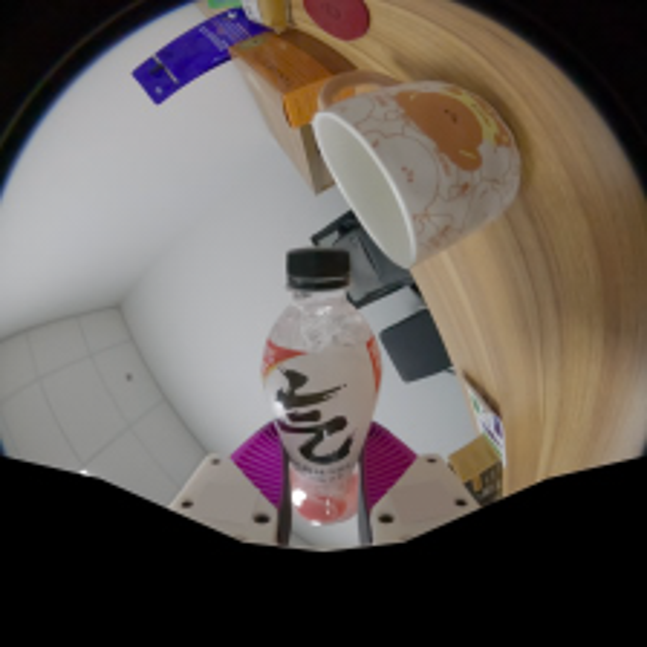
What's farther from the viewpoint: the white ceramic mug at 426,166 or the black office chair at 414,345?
The black office chair
